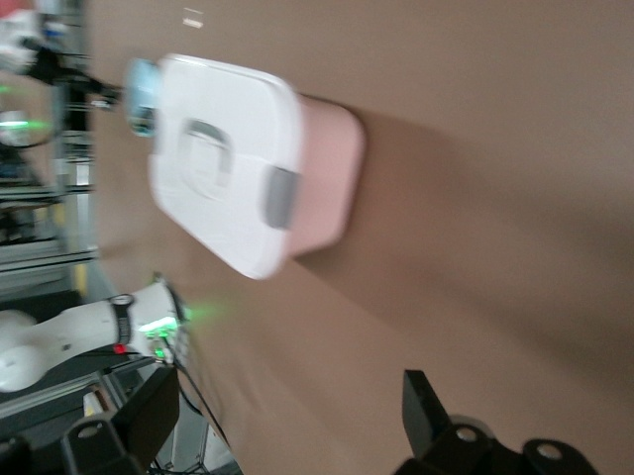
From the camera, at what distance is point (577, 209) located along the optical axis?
343mm

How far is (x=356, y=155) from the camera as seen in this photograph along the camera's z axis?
0.491m

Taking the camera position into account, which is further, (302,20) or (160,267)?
(160,267)

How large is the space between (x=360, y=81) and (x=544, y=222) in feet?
0.911

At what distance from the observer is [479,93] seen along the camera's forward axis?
15.27 inches

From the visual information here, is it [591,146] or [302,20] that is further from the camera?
[302,20]

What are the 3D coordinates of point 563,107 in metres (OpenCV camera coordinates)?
(0.218, -0.118, 0.340)

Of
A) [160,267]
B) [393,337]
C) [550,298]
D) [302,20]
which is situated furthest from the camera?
[160,267]

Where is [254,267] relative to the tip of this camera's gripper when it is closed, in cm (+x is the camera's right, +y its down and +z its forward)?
(-6.8, -2.5, 30.0)

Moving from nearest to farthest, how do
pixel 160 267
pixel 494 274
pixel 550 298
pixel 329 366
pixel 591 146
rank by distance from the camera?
pixel 591 146 → pixel 550 298 → pixel 494 274 → pixel 329 366 → pixel 160 267

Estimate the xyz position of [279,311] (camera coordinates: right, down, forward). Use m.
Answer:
(-0.070, 0.128, 0.679)

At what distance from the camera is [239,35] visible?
0.652 meters

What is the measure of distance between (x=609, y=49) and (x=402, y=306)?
0.328 m

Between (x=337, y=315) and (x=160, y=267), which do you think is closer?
(x=337, y=315)

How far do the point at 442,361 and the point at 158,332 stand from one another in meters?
0.771

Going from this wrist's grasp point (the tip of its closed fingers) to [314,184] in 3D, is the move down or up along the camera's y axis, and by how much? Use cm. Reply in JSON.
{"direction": "up", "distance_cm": 12.2}

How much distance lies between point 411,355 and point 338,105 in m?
0.346

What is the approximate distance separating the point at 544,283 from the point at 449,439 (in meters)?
0.324

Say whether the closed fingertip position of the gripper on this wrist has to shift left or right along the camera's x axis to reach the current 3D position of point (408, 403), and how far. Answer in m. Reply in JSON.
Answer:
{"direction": "right", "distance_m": 0.044}

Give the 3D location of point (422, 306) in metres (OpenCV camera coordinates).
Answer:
(0.126, 0.083, 0.470)

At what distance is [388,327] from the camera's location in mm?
511

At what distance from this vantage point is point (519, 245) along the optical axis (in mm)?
382

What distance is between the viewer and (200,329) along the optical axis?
0.912 m

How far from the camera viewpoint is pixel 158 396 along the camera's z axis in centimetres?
13.1

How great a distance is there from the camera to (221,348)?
853 mm

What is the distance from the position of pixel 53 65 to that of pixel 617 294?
1.149 metres

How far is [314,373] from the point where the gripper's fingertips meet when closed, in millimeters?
500
